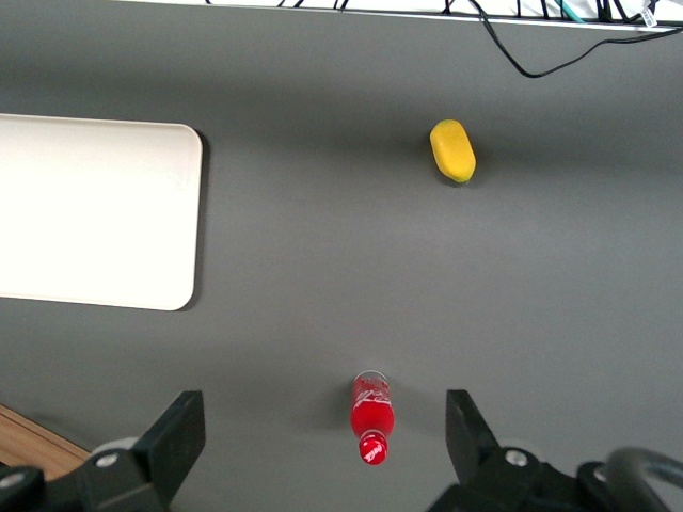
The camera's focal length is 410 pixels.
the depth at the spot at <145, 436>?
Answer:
11.2 cm
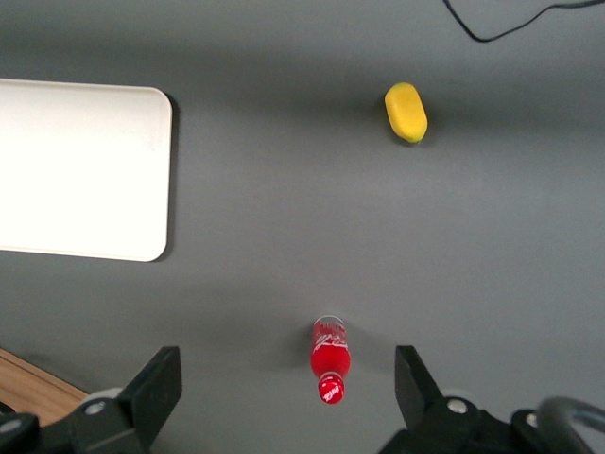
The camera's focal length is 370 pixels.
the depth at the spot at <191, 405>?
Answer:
59.4 cm
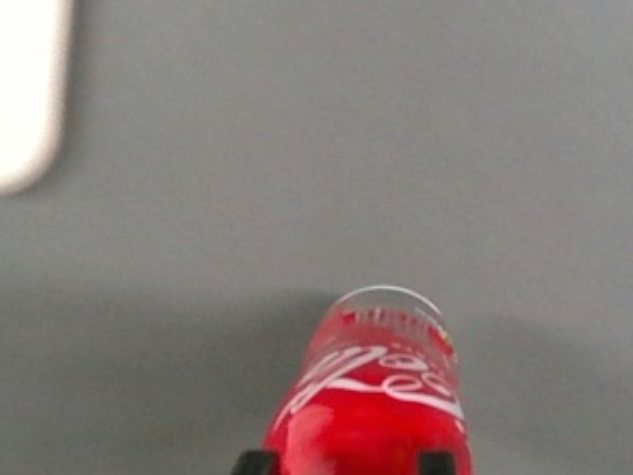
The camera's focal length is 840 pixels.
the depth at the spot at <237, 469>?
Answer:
14.5 cm
